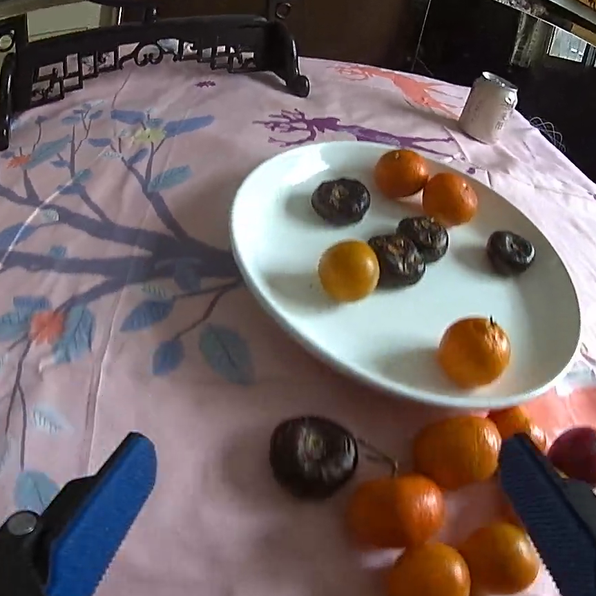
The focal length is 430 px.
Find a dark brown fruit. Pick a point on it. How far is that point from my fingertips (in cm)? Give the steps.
Where the fingertips would meet: pixel (324, 424), depth ≈ 13.1 cm
Dark brown fruit: pixel (427, 232), depth ≈ 29.0 cm
Forward = object depth - fingertip depth = 29.0 - 13.1 = 15.9 cm
Right of the fingertips ≈ 7.2 cm
Down from the fingertips ≈ -9.2 cm
Straight-line distance = sqrt(forward^2 + right^2 + down^2) = sqrt(15.9^2 + 7.2^2 + (-9.2)^2) = 19.7 cm
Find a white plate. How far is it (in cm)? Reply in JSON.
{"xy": [385, 338], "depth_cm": 24.8}
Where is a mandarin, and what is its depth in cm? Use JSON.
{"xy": [430, 578], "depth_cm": 14.2}
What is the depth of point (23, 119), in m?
0.362
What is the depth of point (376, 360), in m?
0.235
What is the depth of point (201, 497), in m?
0.173
